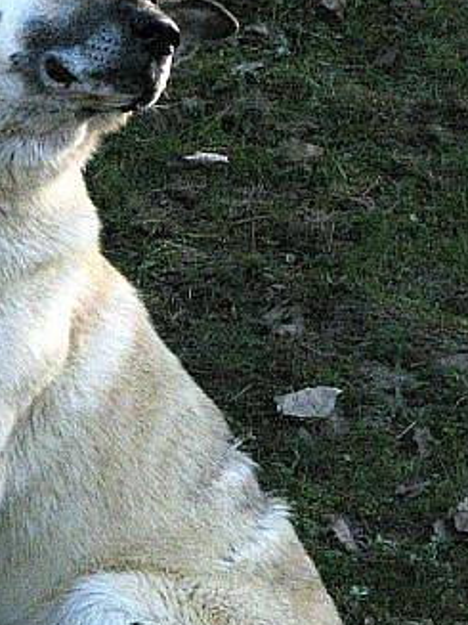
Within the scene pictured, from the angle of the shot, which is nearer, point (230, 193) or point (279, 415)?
point (279, 415)

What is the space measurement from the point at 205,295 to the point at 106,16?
17.2 feet

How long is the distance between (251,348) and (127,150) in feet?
5.96

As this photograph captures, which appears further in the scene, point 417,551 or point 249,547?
point 417,551

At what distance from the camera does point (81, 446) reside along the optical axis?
6.98 m

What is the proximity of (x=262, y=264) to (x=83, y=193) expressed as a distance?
5.06 meters

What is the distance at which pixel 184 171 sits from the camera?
13095mm

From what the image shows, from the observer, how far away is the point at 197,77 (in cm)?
1381

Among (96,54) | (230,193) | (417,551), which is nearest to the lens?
(96,54)

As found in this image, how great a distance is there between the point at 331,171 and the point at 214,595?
627cm

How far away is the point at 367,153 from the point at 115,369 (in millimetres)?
6411

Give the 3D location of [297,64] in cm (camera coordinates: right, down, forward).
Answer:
(23, -91, 1411)

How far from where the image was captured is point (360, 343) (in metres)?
11.7

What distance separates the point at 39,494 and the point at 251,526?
0.57 meters

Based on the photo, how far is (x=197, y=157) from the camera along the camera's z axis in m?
13.1

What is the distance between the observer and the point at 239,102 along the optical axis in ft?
44.6

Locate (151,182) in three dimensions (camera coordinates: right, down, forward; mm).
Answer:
(-278, -440, 12974)

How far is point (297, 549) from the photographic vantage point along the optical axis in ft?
24.6

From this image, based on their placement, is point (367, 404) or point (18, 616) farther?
point (367, 404)

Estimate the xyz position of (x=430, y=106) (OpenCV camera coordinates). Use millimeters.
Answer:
(714, -749, 13949)

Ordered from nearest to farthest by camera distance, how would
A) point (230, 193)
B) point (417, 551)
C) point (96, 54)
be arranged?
point (96, 54) → point (417, 551) → point (230, 193)

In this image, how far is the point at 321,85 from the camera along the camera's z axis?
1396 cm

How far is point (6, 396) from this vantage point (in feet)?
21.7
